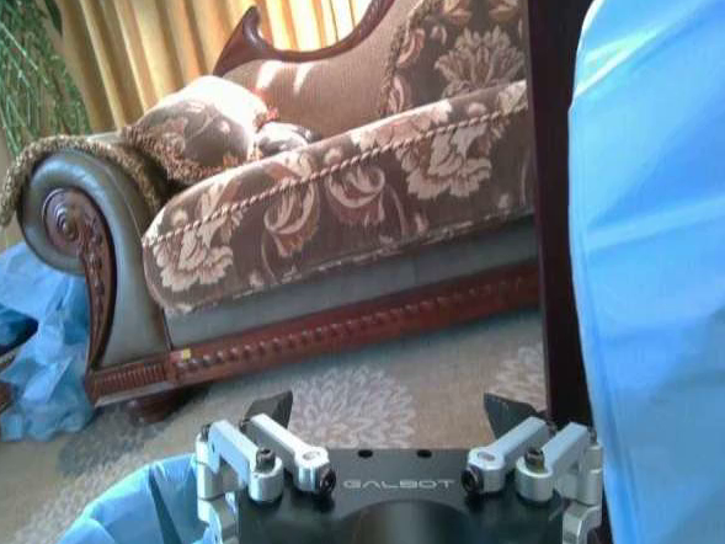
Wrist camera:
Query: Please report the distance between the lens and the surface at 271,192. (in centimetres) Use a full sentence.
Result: From the lens, the surface at 271,192 is about 92.1 cm away.
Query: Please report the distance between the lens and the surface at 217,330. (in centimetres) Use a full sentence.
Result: From the lens, the surface at 217,330 is about 107.8 cm away.
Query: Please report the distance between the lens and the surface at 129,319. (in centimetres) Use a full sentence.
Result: From the lens, the surface at 129,319 is about 106.8 cm away.
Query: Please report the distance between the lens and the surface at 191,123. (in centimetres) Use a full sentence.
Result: From the lens, the surface at 191,123 is about 109.1 cm away.
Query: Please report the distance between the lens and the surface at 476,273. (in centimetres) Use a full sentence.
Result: From the lens, the surface at 476,273 is about 101.8 cm away.
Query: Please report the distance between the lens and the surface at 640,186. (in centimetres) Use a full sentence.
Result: From the lens, the surface at 640,186 is about 19.0 cm away.
